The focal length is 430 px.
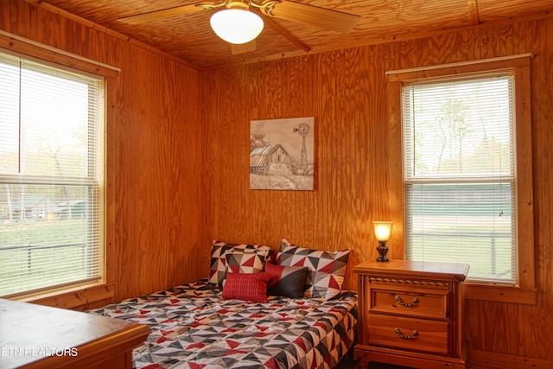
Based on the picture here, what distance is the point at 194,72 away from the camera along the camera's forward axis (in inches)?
164

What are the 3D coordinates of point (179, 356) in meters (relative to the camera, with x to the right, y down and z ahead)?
(-0.48, 0.84, 2.13)

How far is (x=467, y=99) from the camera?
3230 mm

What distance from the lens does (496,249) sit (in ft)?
10.2

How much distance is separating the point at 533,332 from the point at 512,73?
181 centimetres

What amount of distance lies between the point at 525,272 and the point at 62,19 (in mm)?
3569

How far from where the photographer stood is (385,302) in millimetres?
2904

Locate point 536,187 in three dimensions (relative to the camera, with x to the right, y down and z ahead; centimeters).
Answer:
(180, 2, 301)

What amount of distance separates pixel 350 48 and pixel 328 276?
186 centimetres

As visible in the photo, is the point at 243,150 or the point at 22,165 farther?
the point at 243,150

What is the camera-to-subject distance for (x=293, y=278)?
3.34 meters

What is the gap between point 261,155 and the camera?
3.90 meters

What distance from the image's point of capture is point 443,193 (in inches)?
129

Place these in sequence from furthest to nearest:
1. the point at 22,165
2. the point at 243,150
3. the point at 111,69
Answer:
the point at 243,150
the point at 111,69
the point at 22,165

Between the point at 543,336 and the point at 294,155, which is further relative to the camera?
the point at 294,155

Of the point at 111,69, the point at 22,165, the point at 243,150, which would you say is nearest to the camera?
the point at 22,165

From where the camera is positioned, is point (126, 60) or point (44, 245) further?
point (126, 60)

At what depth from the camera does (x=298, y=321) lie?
271cm

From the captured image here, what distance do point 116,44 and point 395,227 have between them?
8.38 ft

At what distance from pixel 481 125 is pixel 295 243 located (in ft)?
5.71

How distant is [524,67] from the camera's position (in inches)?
120

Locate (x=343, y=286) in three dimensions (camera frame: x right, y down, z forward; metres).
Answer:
(0.55, 0.83, 3.55)

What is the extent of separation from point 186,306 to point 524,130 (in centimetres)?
267
